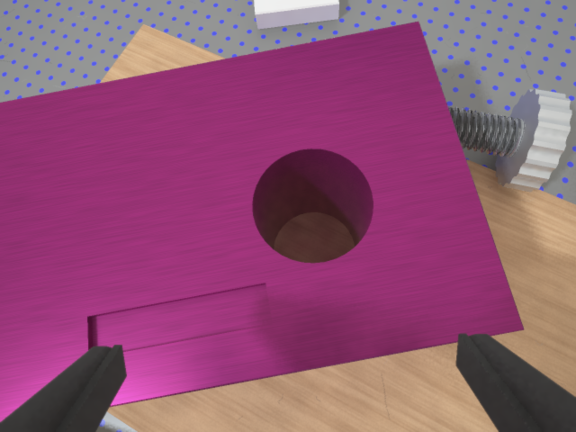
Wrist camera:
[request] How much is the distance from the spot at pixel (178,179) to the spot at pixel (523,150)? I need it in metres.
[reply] 0.154
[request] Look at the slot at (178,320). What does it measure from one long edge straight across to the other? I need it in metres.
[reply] 0.014
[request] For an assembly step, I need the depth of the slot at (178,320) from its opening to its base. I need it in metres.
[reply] 0.003
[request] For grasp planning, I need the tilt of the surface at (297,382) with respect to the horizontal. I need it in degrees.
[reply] 0
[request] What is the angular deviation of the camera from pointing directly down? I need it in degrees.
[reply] 18
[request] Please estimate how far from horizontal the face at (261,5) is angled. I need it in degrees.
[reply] 0
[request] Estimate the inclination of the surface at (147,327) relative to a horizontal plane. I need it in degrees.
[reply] 0
